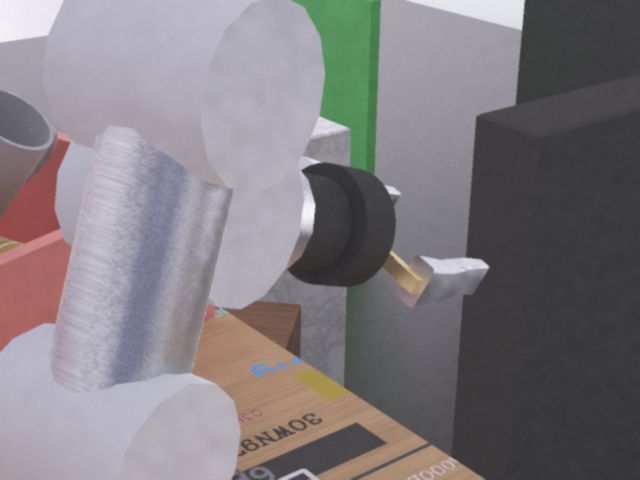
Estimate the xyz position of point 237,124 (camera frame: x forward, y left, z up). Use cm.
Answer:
(50.6, 3.6, 5.1)

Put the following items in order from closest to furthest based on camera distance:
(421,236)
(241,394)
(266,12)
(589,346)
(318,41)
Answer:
(266,12) < (318,41) < (241,394) < (589,346) < (421,236)

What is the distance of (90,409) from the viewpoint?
20.35 inches

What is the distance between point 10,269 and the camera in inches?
28.00

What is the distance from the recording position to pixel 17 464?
53.2cm

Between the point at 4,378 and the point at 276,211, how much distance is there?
16.2 cm

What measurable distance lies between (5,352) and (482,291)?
0.954 meters

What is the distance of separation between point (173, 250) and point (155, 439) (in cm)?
8.5

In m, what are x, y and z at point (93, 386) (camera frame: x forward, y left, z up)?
(0.524, 0.104, -0.067)

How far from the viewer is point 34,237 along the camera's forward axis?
98.4 cm

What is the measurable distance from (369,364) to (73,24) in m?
2.234

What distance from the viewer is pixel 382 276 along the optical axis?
3.158m

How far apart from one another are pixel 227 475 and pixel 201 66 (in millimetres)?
209

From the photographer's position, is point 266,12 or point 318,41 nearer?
point 266,12

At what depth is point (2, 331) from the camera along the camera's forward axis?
2.357ft

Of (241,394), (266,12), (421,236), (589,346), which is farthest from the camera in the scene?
(421,236)

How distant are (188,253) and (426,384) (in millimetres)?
2153

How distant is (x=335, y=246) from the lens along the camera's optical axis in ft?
2.218

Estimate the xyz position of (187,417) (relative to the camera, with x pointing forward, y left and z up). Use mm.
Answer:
(529, 61, -82)

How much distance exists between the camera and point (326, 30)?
10.552ft

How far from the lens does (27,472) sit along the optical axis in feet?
1.734

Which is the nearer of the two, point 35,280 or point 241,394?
point 35,280

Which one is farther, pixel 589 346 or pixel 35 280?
pixel 589 346
